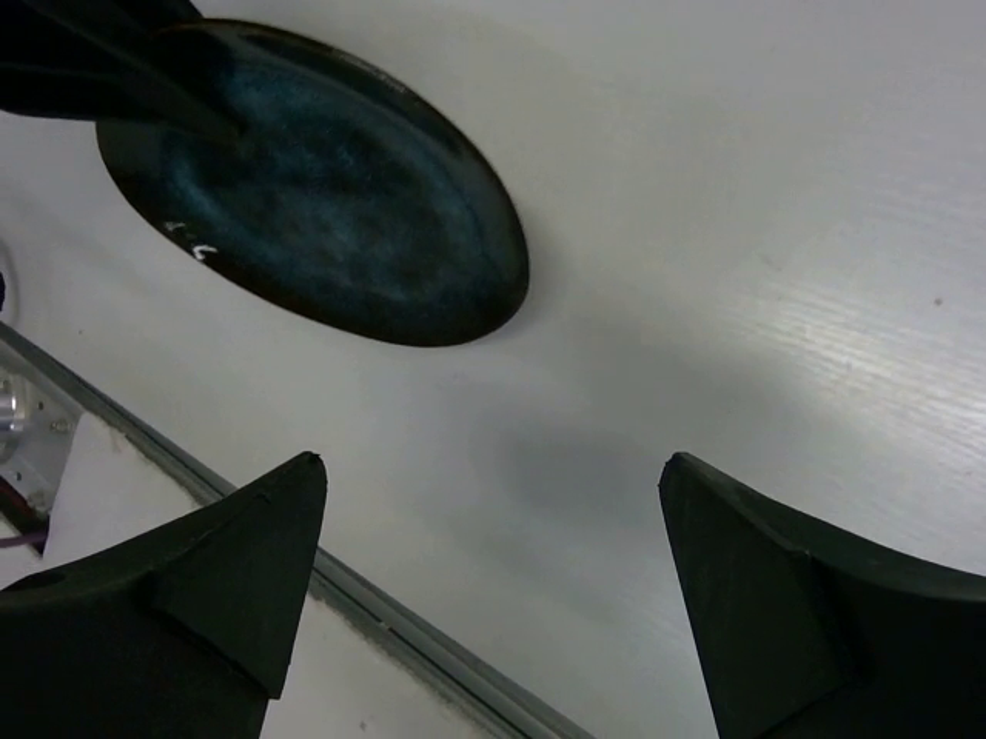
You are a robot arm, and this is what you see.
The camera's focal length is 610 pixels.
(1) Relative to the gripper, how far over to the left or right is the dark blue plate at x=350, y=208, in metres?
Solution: Just about 0.060 m left.
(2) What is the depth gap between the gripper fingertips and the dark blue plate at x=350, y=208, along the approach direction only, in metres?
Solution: The dark blue plate at x=350, y=208 is 0.139 m ahead.
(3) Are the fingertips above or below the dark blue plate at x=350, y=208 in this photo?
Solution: The fingertips appear below the dark blue plate at x=350, y=208 in the photo.
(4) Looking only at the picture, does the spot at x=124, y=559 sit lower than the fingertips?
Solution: Yes.
